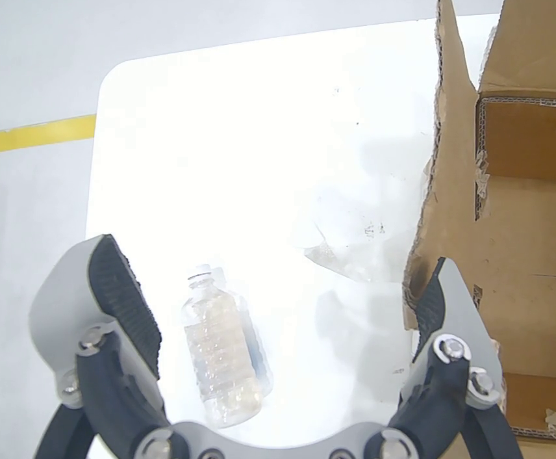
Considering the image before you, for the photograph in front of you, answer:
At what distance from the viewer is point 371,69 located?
414mm

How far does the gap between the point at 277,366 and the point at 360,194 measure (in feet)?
0.774

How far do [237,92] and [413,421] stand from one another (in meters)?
0.456

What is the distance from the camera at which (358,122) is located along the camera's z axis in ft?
1.328

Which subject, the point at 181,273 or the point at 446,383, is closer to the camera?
the point at 446,383

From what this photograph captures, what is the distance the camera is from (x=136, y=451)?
0.062 m

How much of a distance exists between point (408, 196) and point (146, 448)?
1.235 feet

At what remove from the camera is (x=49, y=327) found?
8.6cm

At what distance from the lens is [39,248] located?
121.0 cm

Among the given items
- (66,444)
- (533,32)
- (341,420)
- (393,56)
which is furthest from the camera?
(393,56)

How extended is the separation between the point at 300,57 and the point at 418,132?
0.633 ft

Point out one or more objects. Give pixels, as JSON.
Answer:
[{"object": "clear plastic bottle", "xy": [220, 347]}, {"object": "crumpled clear plastic bag", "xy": [344, 251]}]

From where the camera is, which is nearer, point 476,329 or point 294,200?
point 476,329

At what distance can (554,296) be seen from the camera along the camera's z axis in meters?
0.321

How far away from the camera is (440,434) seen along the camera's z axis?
0.217 feet

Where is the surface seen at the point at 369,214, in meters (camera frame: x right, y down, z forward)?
(0.112, -0.018, 0.382)

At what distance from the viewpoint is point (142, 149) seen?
0.460 meters

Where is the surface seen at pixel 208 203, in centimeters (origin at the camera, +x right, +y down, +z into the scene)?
(-9.4, -3.5, 42.5)
